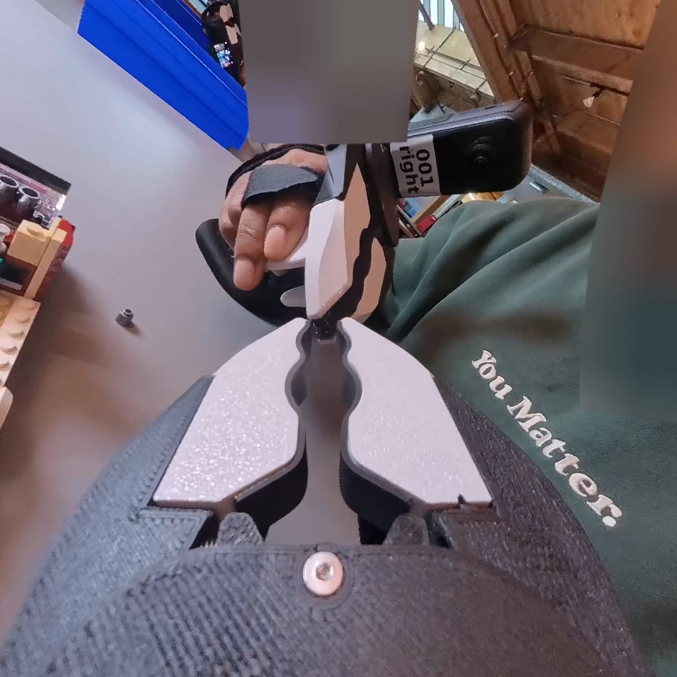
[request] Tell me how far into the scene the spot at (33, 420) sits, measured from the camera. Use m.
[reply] approx. 0.133 meters
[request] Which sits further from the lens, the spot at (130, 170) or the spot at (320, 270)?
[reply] the spot at (130, 170)
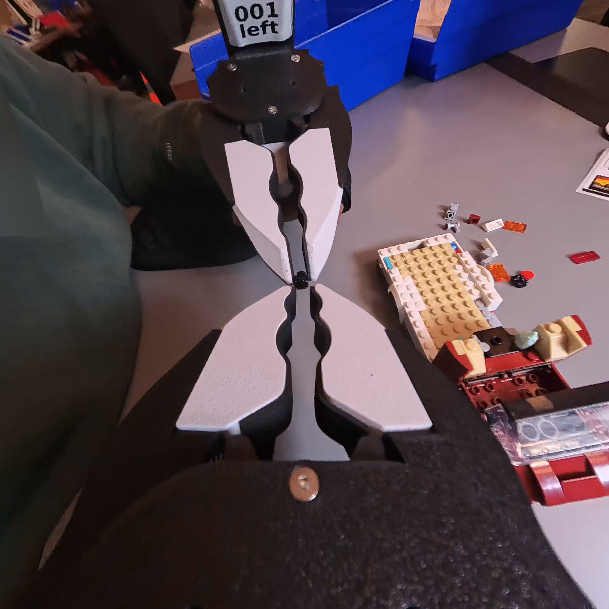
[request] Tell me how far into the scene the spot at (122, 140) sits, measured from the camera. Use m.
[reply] approx. 0.289 meters
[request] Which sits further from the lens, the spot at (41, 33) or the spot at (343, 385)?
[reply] the spot at (41, 33)
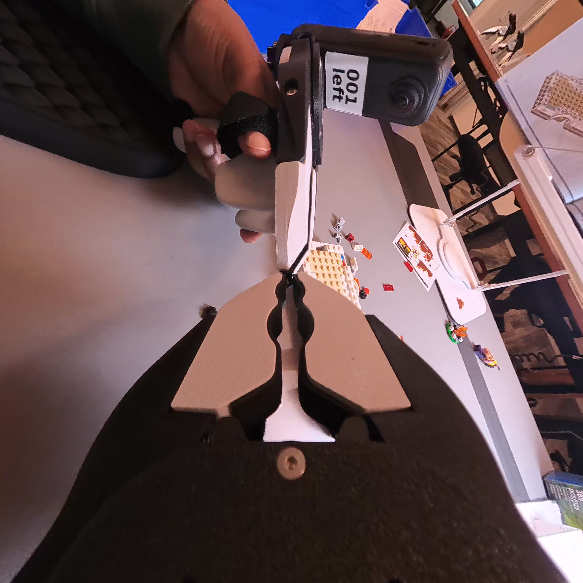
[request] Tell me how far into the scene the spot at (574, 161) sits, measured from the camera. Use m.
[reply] approx. 0.295 meters
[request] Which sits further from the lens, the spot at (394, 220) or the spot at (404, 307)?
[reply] the spot at (394, 220)
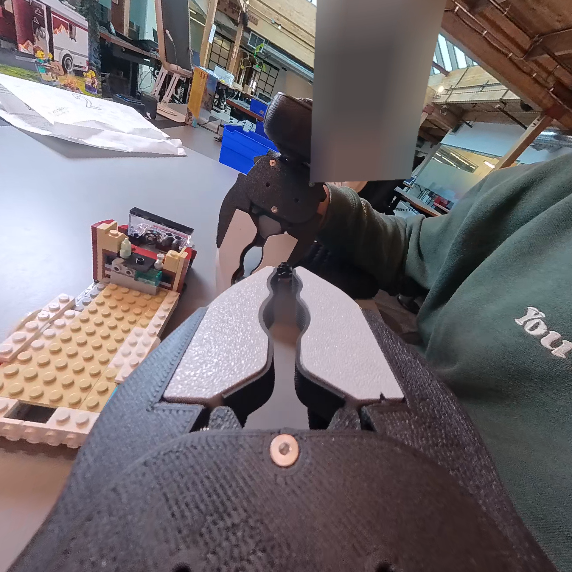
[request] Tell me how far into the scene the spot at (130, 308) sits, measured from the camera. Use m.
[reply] approx. 0.172 meters
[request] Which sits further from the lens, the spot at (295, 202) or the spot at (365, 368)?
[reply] the spot at (295, 202)
